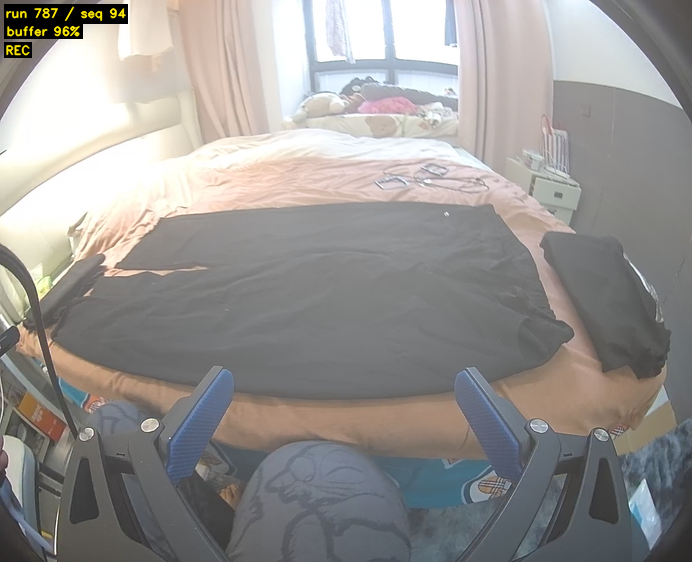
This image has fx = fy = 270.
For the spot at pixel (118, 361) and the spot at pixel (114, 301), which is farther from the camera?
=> the spot at pixel (114, 301)
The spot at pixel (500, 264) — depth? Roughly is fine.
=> 324 mm
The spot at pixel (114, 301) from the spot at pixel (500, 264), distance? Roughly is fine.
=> 563 mm
